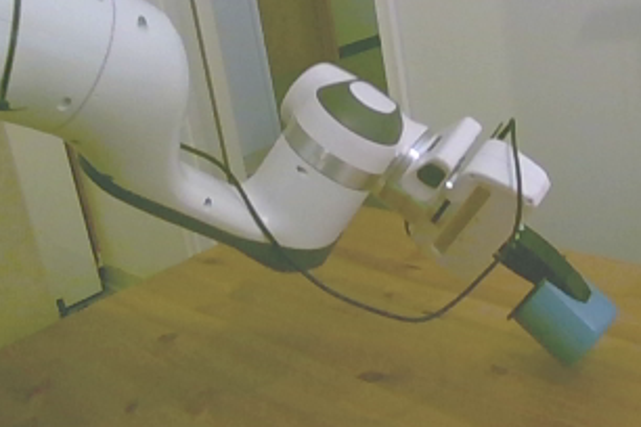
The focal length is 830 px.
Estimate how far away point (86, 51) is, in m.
0.529
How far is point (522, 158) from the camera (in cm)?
75.0
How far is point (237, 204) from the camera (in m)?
0.700
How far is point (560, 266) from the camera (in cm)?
80.1
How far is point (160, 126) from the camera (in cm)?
58.0
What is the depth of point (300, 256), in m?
0.725
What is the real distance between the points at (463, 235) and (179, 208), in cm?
28.8
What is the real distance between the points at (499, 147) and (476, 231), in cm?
9.9
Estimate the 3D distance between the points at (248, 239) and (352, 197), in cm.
9.5
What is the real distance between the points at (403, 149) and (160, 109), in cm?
26.6
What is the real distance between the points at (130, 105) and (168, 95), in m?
0.028
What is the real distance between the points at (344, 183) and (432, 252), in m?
0.198
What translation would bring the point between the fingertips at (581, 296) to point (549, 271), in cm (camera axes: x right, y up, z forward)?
-3.3, 2.8, -1.6
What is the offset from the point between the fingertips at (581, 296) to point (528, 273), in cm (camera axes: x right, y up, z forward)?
-5.1, 2.2, 0.4
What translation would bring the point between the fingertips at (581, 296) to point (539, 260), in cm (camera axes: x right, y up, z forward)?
-4.3, 3.8, -1.7
